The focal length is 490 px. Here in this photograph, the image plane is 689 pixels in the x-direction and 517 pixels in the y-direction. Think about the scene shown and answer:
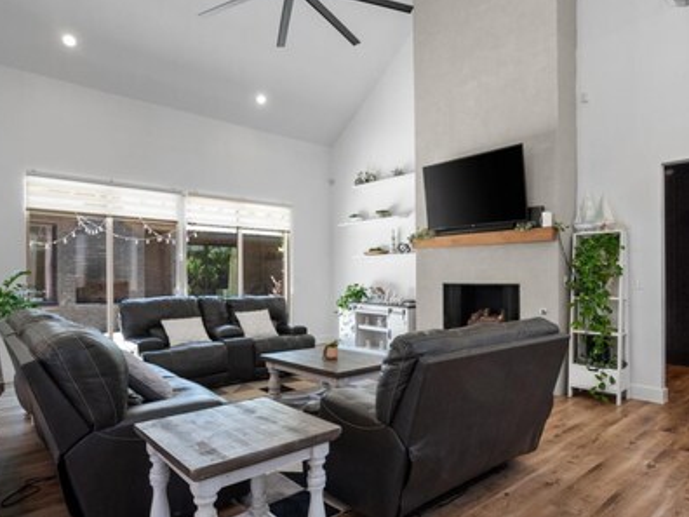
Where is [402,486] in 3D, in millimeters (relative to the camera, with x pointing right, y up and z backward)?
(261, -992, -2058)

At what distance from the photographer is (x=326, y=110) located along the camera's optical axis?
24.5ft

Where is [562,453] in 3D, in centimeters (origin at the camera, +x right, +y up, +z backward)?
(143, -127, -299)

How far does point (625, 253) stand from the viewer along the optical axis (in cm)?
419

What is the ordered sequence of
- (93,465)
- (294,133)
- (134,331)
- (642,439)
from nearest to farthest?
(93,465) < (642,439) < (134,331) < (294,133)

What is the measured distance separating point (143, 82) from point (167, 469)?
5414 millimetres

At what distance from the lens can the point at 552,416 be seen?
3.77 meters

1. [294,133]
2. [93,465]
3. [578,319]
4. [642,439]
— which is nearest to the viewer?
[93,465]

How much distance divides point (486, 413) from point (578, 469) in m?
1.00

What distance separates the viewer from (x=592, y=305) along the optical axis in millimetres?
4187

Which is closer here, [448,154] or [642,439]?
[642,439]

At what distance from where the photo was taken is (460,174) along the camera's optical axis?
506cm

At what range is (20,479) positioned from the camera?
2930mm

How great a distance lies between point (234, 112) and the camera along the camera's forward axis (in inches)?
276

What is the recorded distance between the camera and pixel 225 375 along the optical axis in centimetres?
509

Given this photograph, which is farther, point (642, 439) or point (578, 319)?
point (578, 319)

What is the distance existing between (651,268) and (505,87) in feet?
7.40

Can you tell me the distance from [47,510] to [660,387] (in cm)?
455

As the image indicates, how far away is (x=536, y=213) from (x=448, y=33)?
2.38 m

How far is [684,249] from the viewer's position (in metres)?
5.41

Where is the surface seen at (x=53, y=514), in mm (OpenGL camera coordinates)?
(-1412, -1260, -2497)

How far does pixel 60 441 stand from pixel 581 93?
195 inches
